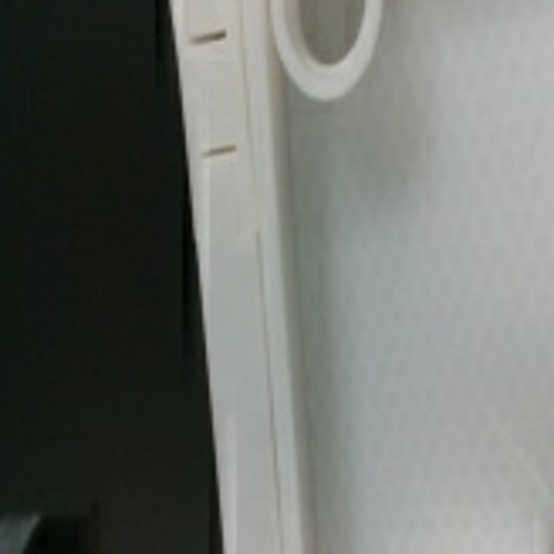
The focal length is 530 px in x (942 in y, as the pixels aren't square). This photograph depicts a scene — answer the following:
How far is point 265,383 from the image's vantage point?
17.8cm

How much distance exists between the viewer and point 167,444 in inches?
8.60

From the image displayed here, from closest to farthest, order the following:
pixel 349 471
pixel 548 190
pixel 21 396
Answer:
pixel 548 190 < pixel 349 471 < pixel 21 396

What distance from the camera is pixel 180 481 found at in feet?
0.719

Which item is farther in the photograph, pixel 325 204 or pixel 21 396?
pixel 21 396

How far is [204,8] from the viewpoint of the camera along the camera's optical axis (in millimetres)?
165

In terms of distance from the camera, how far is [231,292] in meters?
0.175

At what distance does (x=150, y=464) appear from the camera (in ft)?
0.726

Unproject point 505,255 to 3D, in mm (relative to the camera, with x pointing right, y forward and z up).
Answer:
(80, 186, 4)

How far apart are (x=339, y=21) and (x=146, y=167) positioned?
7.9cm

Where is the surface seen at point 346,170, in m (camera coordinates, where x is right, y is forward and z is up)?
(0.025, 0.190, 0.021)

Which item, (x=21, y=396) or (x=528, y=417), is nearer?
(x=528, y=417)

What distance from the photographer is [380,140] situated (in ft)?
0.613

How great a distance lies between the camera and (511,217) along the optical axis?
0.603 ft

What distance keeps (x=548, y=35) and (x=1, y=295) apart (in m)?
0.215

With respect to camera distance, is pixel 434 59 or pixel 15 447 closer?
pixel 434 59

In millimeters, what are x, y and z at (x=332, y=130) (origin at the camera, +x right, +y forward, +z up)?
(20, 188, 29)

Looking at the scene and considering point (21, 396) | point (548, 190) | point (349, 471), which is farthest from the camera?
point (21, 396)

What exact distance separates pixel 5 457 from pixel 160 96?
0.115m

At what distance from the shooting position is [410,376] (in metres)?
0.195

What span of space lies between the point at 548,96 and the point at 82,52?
0.167 meters

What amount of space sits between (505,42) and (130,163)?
137 mm

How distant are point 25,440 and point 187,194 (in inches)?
3.79
